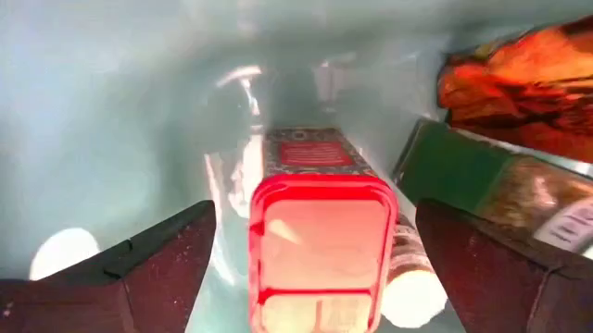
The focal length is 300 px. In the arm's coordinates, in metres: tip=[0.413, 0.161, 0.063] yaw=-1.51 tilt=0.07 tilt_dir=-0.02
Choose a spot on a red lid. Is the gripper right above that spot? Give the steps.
Red lid: at (319, 245)
Spot straight below the gripper: (324, 216)
Gap right in the picture ≈ -0.003 m
Gap up in the picture ≈ -0.003 m
Picture right, in the arm's axes = (cos(yaw), sin(yaw)) = (cos(-1.51), sin(-1.51)) = (0.061, -0.998)
Picture up, in the arm's axes = (-sin(yaw), cos(yaw)) = (0.998, 0.061)
Move = gap right * picture right + gap up * picture up = -0.003 * (0.061, -0.998) + (-0.003) * (0.998, 0.061) = (-0.003, 0.003) m
Goal = tip + move = (0.413, 0.161) + (-0.003, 0.003) = (0.410, 0.164) m
Distance to move = sqrt((-0.003)^2 + 0.003^2) = 0.004 m
Lined up (within 0.02 m)? 0.004 < 0.02, so yes
